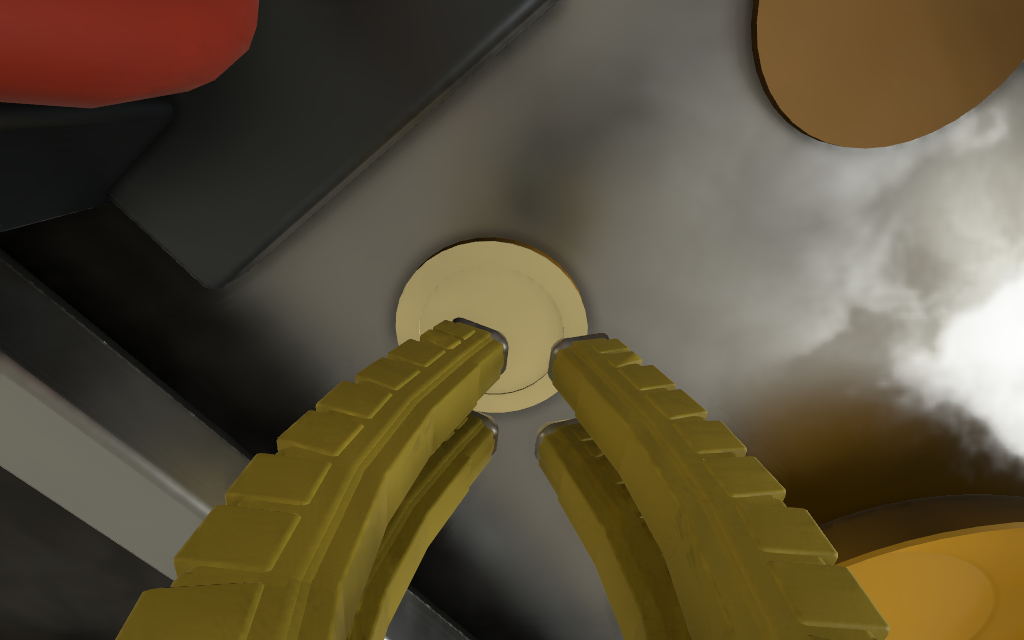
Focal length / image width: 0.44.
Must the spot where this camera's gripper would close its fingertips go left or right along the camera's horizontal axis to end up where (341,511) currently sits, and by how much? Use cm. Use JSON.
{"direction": "left", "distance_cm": 3.0}

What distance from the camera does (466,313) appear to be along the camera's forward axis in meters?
0.219

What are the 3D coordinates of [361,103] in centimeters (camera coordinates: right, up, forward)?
(-5.1, 7.3, 15.9)

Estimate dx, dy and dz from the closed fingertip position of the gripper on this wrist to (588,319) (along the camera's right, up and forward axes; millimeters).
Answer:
(33, 24, 78)

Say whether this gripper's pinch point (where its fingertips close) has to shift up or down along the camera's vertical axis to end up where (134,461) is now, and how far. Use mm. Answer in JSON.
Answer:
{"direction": "down", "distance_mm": 31}

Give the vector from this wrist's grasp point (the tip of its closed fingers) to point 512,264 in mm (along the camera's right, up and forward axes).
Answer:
(-3, 48, 62)

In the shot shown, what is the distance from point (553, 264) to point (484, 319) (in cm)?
4.1

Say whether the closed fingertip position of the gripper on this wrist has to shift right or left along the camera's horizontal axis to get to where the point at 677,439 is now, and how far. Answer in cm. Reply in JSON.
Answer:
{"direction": "right", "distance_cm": 3.1}

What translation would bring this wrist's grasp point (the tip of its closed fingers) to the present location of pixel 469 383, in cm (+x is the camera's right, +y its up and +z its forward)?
(-1.3, 0.8, -3.0)

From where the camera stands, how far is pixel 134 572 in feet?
0.865

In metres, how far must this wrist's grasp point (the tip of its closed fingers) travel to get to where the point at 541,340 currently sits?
0.081

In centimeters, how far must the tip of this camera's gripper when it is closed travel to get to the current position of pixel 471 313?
8.2

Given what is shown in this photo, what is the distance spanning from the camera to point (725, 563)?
0.073 metres

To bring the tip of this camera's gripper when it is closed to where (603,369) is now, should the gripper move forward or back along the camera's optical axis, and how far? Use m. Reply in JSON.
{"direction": "back", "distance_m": 0.024}

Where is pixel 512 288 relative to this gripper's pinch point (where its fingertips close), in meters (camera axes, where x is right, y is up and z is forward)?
(-0.003, 0.038, 0.068)

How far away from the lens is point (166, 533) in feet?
0.645

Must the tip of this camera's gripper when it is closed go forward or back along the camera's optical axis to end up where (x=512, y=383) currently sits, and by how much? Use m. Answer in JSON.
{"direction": "forward", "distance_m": 0.090}

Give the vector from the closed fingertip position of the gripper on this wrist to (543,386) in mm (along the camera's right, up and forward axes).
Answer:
(12, -9, 88)

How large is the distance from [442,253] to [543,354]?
2.66 inches

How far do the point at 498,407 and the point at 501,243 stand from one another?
8.6 centimetres
